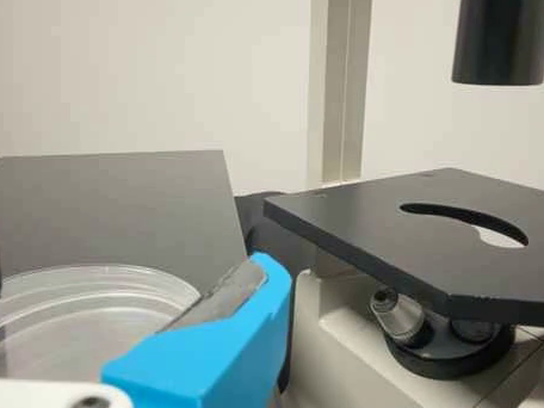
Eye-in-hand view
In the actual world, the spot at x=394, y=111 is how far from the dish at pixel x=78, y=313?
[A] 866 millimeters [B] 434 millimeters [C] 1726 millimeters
[A] 866 millimeters
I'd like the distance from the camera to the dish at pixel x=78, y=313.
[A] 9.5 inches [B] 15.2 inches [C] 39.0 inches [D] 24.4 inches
[A] 9.5 inches
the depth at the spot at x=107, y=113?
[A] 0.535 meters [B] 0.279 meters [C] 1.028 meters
[C] 1.028 meters
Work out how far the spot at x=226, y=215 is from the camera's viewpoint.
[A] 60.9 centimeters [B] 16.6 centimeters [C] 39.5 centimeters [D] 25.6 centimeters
[C] 39.5 centimeters
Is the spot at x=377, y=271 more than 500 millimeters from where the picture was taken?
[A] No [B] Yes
[A] No
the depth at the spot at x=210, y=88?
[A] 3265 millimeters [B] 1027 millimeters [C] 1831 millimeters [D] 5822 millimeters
[B] 1027 millimeters
